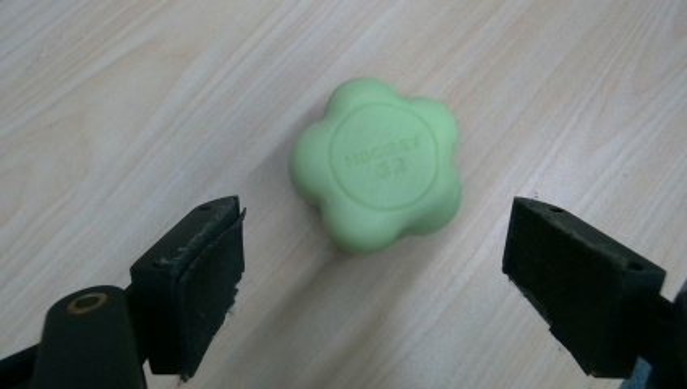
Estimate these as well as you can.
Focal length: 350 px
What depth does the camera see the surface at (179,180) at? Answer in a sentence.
Measured from the camera, the surface at (179,180) is 15.1 centimetres away.
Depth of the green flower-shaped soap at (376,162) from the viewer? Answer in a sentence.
Seen from the camera, the green flower-shaped soap at (376,162) lies at a depth of 12.1 centimetres.
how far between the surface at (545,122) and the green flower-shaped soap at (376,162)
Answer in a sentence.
The direct distance between the surface at (545,122) and the green flower-shaped soap at (376,162) works out to 9.9 centimetres.
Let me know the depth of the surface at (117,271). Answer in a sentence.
By my estimate, the surface at (117,271) is 14.4 centimetres from the camera.
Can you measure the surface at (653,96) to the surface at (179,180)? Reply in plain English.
Straight-line distance, the surface at (653,96) to the surface at (179,180): 22.9 centimetres.
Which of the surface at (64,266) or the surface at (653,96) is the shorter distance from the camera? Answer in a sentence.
Comparing how far the surface at (64,266) and the surface at (653,96) are from the camera, the nearer is the surface at (64,266).
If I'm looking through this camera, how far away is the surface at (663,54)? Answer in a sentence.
The camera sees the surface at (663,54) at a depth of 17.7 centimetres.
